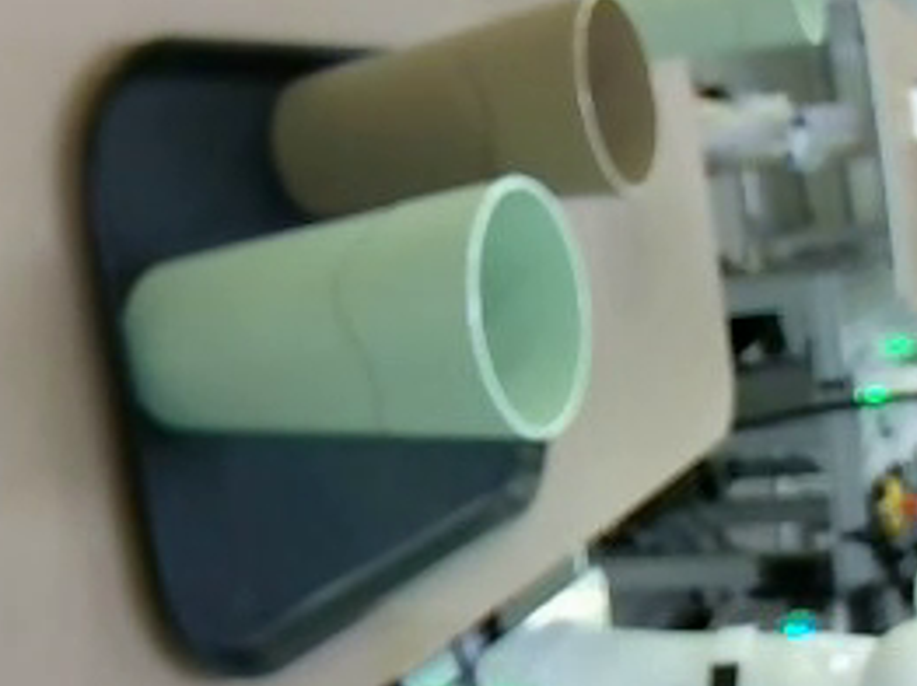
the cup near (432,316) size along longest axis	17 cm
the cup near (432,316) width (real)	7 cm
